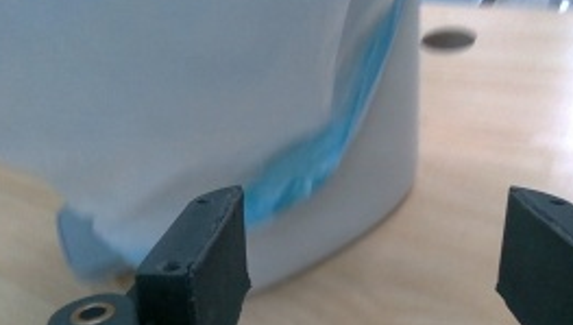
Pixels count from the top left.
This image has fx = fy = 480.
Please estimate how far the liner bag at (123, 64) lies from the point at (118, 160). Answer: About 1.5 inches
is the camera less than 13 inches away from the liner bag at (123, 64)
Yes or no? Answer: Yes
What's the camera's distance to the point at (262, 105)? Answer: About 6.5 inches
In this picture, how far from the camera is the point at (118, 160)? Answer: About 6.6 inches
